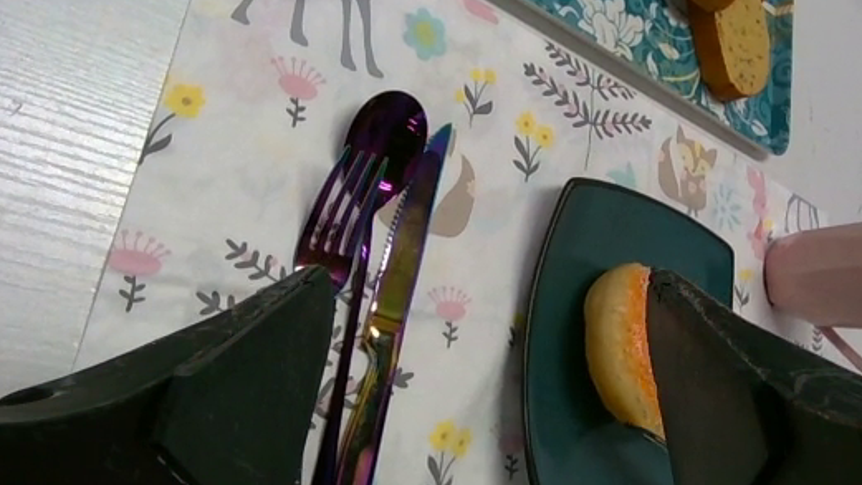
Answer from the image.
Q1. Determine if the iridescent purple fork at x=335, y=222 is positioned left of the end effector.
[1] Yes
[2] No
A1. [1] Yes

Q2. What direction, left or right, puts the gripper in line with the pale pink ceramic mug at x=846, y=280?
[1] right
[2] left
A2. [1] right

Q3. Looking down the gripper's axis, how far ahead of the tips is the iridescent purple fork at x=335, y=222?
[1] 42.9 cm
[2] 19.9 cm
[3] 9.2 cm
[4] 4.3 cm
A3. [3] 9.2 cm

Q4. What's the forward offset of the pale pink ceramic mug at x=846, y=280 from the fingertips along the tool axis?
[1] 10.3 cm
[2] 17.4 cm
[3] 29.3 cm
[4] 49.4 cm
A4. [2] 17.4 cm

